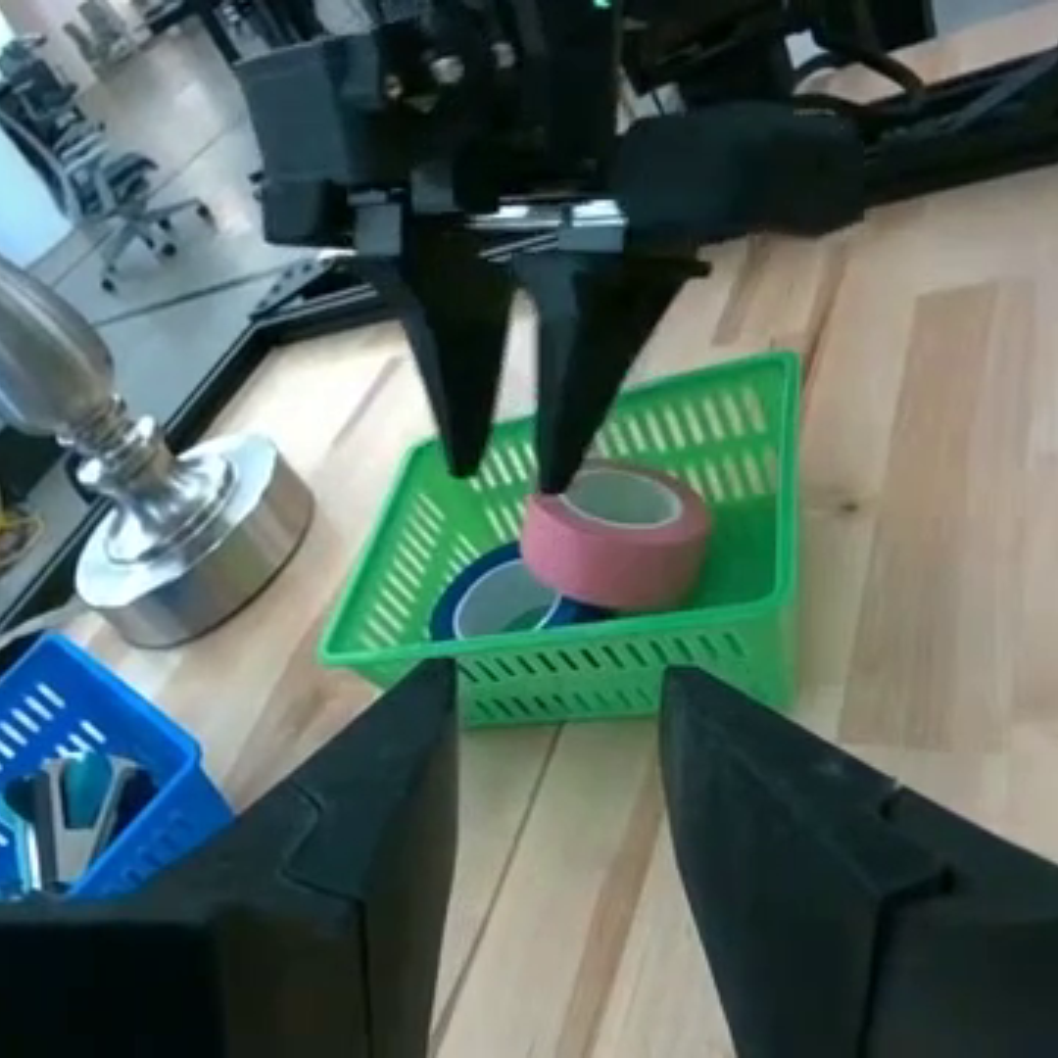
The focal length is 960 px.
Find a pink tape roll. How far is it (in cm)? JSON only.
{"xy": [612, 539], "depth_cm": 28.5}
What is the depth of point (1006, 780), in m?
0.233
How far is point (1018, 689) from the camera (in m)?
0.248
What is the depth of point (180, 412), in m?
0.631
